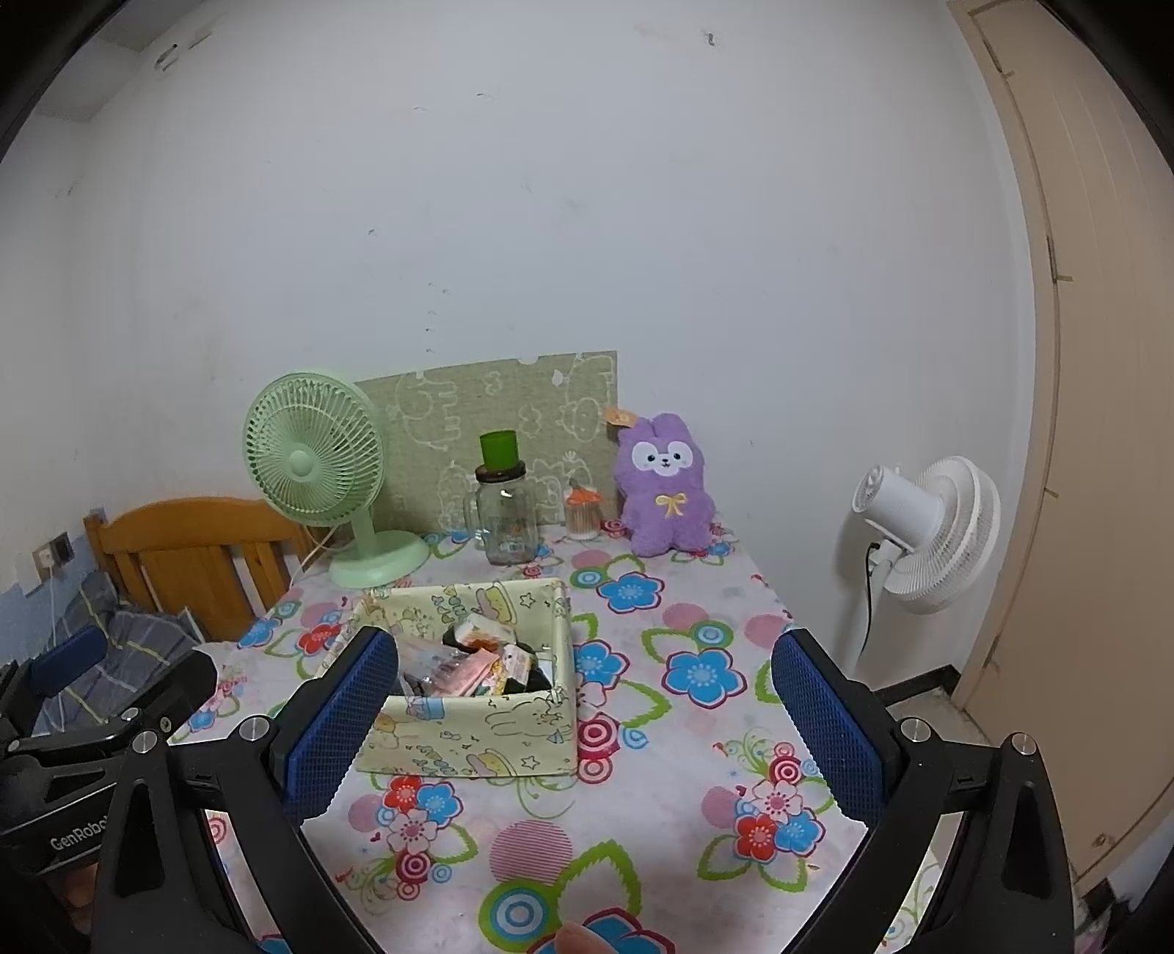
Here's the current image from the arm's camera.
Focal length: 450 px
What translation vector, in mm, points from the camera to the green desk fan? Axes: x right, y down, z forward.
[-334, -50, 493]
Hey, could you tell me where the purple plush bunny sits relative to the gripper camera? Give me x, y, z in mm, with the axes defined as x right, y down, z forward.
[113, -27, 632]
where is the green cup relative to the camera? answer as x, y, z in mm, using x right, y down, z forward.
[-114, -73, 599]
